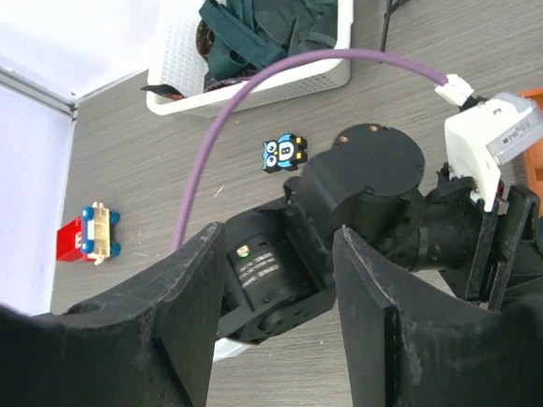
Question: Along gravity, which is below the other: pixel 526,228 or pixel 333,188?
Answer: Pixel 526,228.

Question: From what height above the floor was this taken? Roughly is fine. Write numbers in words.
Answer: Five hundred five millimetres.

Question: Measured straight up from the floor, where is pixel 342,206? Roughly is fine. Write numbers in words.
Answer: Three hundred millimetres.

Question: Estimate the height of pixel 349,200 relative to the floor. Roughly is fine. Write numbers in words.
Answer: Three hundred two millimetres.

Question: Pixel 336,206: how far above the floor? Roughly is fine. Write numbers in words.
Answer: Three hundred four millimetres.

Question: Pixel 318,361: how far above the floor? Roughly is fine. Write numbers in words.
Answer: Zero millimetres.

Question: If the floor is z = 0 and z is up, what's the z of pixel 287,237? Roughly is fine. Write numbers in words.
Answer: Two hundred sixty-one millimetres.

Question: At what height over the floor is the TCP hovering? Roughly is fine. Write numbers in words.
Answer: Three hundred seventy-eight millimetres.

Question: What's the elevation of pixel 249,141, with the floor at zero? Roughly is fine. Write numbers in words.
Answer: Zero millimetres.

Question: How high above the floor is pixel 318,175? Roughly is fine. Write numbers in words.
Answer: Three hundred six millimetres.

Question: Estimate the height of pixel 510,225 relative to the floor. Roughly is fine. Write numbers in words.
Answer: One hundred ninety millimetres.

